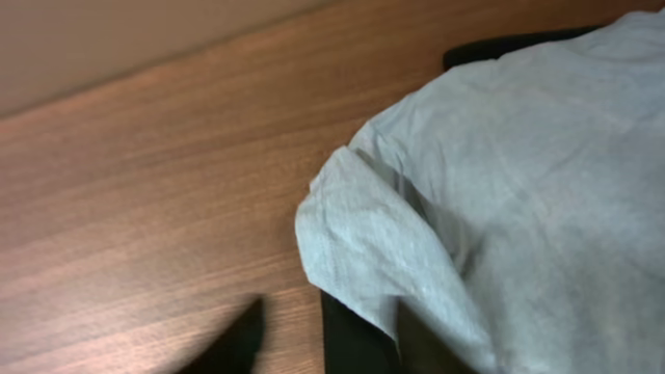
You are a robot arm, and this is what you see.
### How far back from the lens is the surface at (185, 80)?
31.4 cm

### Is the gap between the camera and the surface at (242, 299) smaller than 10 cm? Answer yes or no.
No

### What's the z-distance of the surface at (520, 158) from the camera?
24.1 cm

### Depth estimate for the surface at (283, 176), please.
27.4 cm

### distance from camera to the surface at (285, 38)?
31.5 cm

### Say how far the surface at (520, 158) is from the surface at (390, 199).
10.6 cm

